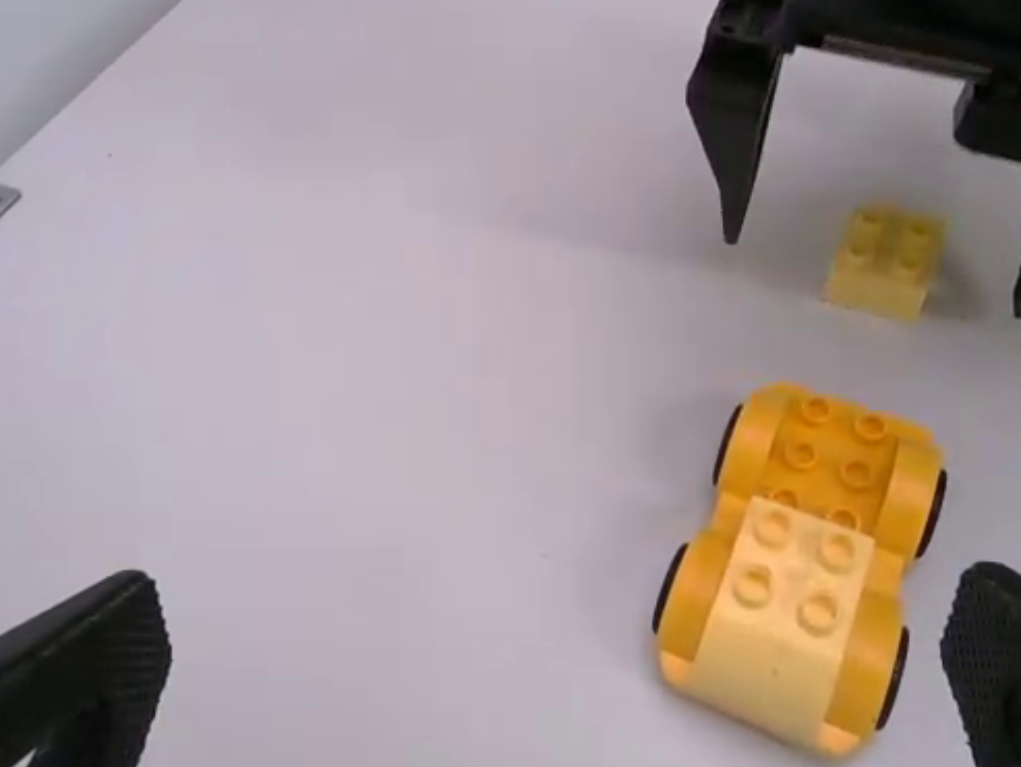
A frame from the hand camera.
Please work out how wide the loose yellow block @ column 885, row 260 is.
That'd be about 3.2 centimetres.
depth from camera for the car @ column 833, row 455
23.2 centimetres.
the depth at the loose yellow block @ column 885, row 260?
Close to 27.5 centimetres.
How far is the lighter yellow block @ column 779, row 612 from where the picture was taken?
19.1 centimetres from the camera.
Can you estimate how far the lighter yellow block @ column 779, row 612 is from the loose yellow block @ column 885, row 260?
About 13.7 centimetres, straight-line.
